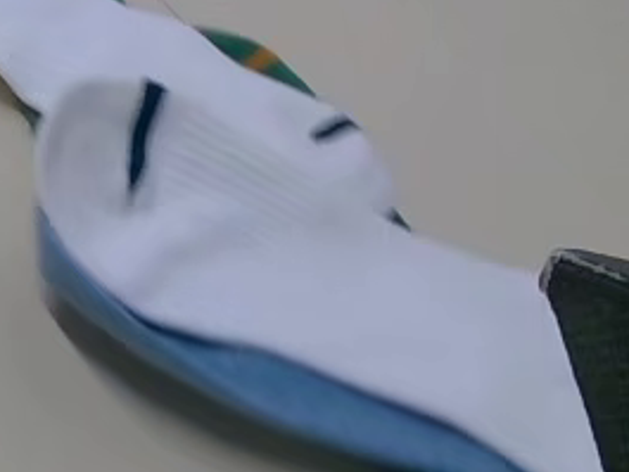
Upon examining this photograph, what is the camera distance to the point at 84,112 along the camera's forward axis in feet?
0.925

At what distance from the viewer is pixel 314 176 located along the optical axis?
0.323 meters

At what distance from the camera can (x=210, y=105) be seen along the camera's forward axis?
313 millimetres

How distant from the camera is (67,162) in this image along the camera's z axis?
27.4 cm

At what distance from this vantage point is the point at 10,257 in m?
0.267

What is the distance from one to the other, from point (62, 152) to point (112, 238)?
3.0 centimetres

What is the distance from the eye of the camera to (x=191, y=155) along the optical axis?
30.3 centimetres

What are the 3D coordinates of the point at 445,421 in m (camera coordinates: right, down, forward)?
(0.034, 0.049, 0.261)

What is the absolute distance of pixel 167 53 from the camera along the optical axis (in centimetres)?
35.7

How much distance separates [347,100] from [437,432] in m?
0.192

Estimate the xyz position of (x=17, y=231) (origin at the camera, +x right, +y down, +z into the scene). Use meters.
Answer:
(-0.091, -0.001, 0.276)

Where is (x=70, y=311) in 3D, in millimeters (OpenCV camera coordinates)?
(-69, 22, 259)

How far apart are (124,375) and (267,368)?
3.8 cm

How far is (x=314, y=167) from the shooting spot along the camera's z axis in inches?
12.94

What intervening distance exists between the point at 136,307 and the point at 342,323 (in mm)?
62

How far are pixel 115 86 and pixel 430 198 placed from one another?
0.143 m

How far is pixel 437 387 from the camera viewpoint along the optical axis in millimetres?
268
